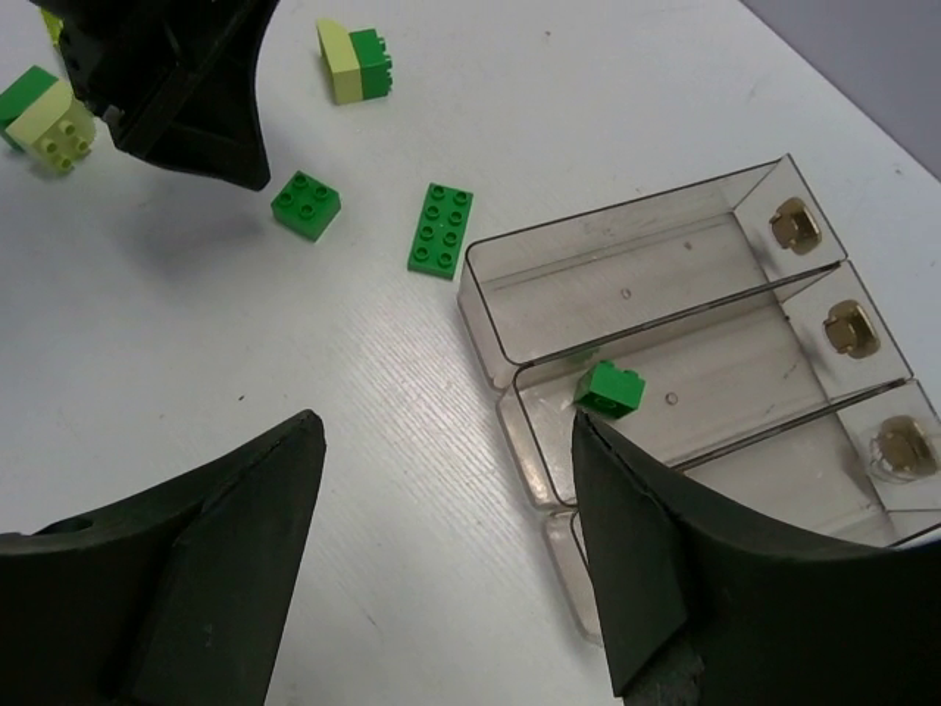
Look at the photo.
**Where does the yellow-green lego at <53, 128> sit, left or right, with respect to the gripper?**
The answer is left.

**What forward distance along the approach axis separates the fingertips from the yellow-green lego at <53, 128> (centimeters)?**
Close to 25.4 cm.

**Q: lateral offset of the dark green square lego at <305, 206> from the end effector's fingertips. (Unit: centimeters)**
Just about 10.2 cm to the left.

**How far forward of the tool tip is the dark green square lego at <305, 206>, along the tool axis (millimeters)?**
About 227 mm, forward only.

